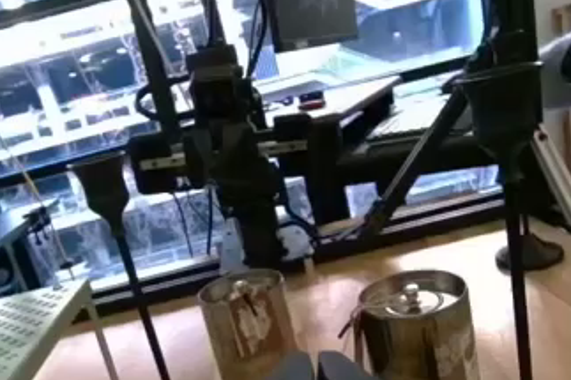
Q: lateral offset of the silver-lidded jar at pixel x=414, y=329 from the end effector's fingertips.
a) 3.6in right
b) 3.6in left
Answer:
a
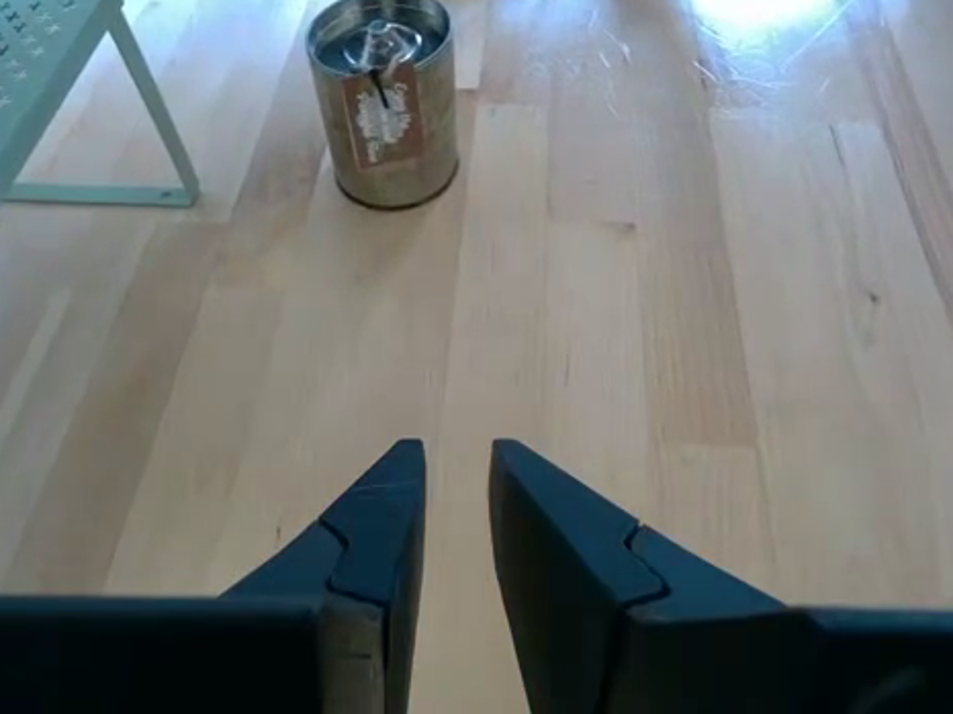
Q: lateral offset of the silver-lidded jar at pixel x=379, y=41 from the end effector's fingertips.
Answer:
0.7in left
